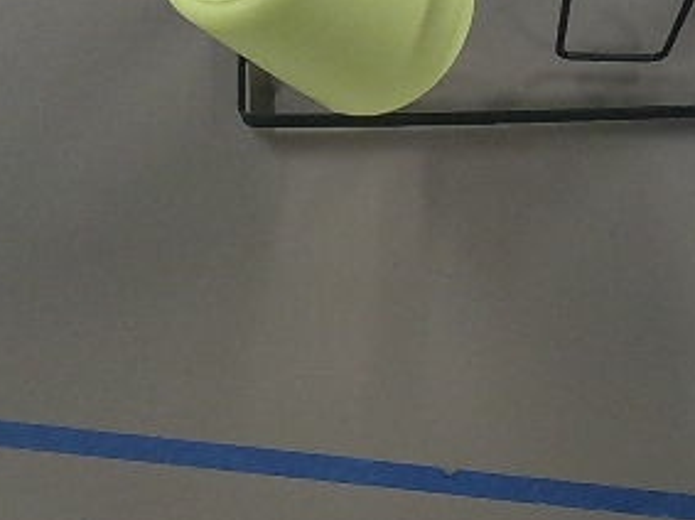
[request] What's the camera's distance to the spot at column 659, row 271? [centimetres]
[reply] 44.9
[request] What's the camera's distance to the spot at column 20, row 67? [centimetres]
[reply] 48.5
[request] What's the camera's distance to the spot at column 502, row 62? [centimetres]
[reply] 46.6
[request] What's the camera's distance to the spot at column 570, row 239? [centimetres]
[reply] 45.4
[request] What's the camera's distance to the spot at column 175, row 408? [centimetres]
[reply] 45.8
[request] What's the camera's distance to the spot at column 605, row 248? [centimetres]
[reply] 45.2
[request] I want to know how far the spot at column 639, row 388 is from the camera. [centimetres]
[reply] 44.2
[request] In the actual world, the spot at column 502, row 62 is how far from the spot at column 175, row 408? [centimetres]
[reply] 19.1
